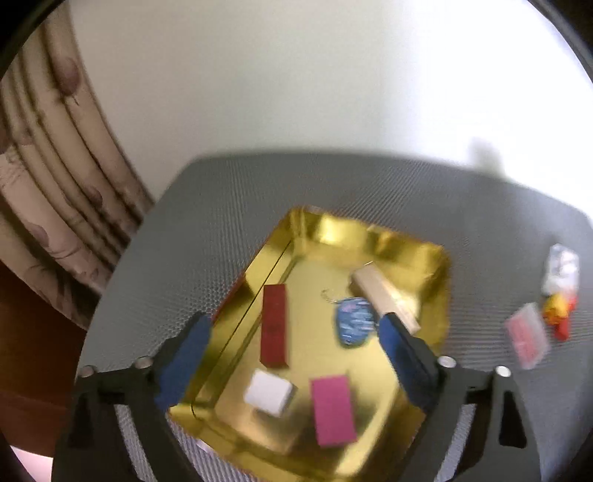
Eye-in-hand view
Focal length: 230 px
From the camera's viewpoint, is the spot at pixel (380, 374) closer in than the spot at pixel (421, 392)? Return JSON.
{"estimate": false}
Determine the distance from the spot at pixel (397, 84) to the spot at pixel (132, 392). [centimetres] Return JSON.
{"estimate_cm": 47.3}
Depth-wise, which is further back, the spot at pixel (397, 84) or the spot at pixel (268, 309)? Return JSON.
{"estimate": "spot at pixel (397, 84)"}
Give the 3D distance separating the spot at pixel (244, 260) and the spot at pixel (380, 374). [centimetres] Return JSON.
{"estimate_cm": 21.0}
what is the distance from camera to the spot at pixel (387, 333) minus the distance to the spot at pixel (132, 392)
[centimetres] Return JSON.
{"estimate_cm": 4.9}
Let me check the distance from the spot at pixel (268, 309) to the spot at pixel (421, 392). [centimetres] Return JSON.
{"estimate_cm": 17.1}
